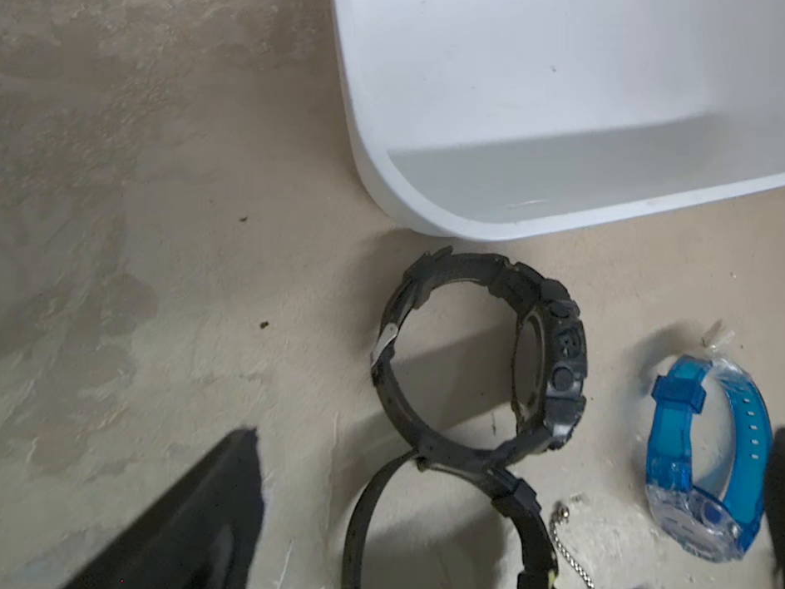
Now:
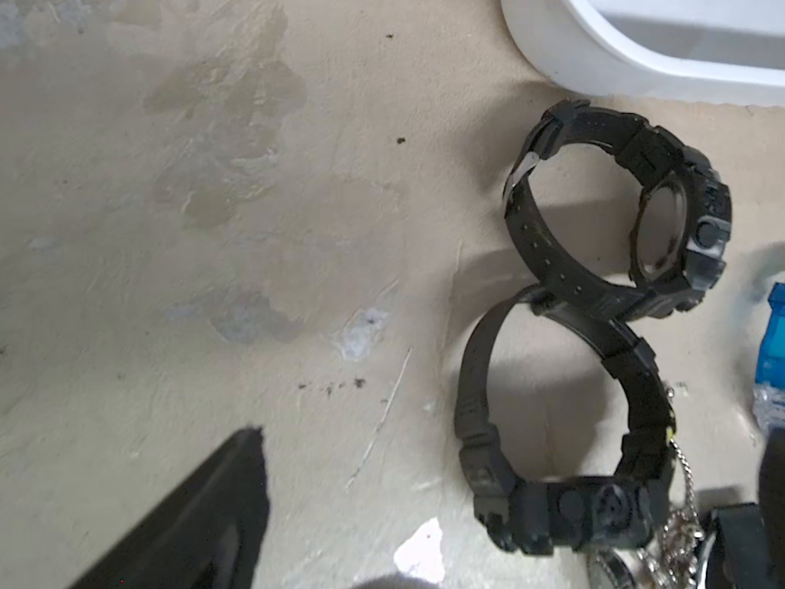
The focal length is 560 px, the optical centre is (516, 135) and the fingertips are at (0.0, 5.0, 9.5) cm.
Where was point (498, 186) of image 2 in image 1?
[370, 347]
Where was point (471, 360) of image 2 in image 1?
[351, 546]
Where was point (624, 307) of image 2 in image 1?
[500, 457]
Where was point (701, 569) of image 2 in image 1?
out of view
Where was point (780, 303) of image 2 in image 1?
[662, 398]
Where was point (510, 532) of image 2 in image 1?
out of view
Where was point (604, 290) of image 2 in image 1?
[468, 455]
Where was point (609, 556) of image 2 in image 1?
out of view
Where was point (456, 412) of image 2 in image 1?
out of view
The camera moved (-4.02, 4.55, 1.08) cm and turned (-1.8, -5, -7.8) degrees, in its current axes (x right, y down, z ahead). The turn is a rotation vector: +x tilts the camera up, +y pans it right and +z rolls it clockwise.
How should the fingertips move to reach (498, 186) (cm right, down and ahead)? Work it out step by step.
Same point in image 1: (370, 347)
Lens distortion: small, but non-square pixels can throw off triangulation
Depth ≈ 21.7 cm
Right of the camera = (x − centre x) × depth / focal length = (498 − 516) × 21.7 / 560 = -0.7 cm
Down from the camera = (y − centre y) × depth / focal length = (186 − 135) × 21.7 / 560 = 2.0 cm
From the fingertips = (right, down, depth) − fingertips = (-0.7, 2.0, 21.7) − (0.0, 5.0, 9.5) = (-0.7, -3.0, 12.2) cm
Between the fingers? no
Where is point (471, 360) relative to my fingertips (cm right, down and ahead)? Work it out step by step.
Same point in image 1: (351, 546)
Lens distortion: small, but non-square pixels can throw off triangulation
Depth ≈ 18.6 cm
Right of the camera ≈ -1.5 cm
Down from the camera ≈ 7.0 cm
From the fingertips = (right, down, depth) − fingertips = (-1.5, 7.0, 18.6) − (0.0, 5.0, 9.5) = (-1.5, 2.0, 9.1) cm
Between the fingers? no
